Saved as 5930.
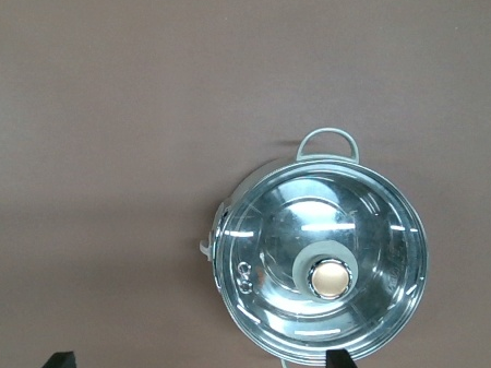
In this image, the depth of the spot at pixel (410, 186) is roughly 606 mm.
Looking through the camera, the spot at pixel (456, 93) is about 598 mm away.
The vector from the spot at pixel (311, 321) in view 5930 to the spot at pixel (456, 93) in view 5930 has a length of 371 mm.
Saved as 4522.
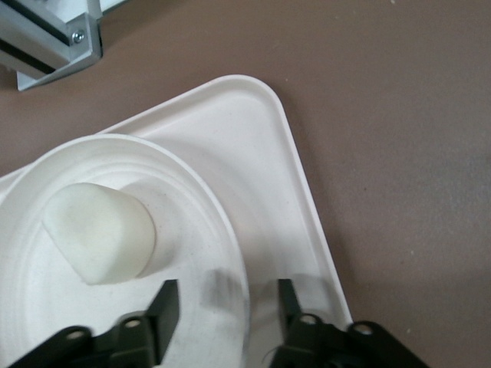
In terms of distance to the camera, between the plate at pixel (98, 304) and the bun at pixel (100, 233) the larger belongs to the plate.
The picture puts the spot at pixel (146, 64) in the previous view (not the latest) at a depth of 594 mm.
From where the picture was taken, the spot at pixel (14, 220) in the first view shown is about 607 mm away.
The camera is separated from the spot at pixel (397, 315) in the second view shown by 144 mm.
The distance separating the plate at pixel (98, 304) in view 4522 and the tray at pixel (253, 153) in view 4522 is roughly 141 mm.
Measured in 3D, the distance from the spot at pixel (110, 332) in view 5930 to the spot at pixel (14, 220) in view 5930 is 219 mm.
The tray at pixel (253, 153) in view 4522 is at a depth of 175 mm.
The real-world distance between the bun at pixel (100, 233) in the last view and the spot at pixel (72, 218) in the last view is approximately 17 mm.
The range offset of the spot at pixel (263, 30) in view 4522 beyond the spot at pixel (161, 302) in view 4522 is 60 mm.
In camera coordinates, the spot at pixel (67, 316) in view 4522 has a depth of 199 mm.
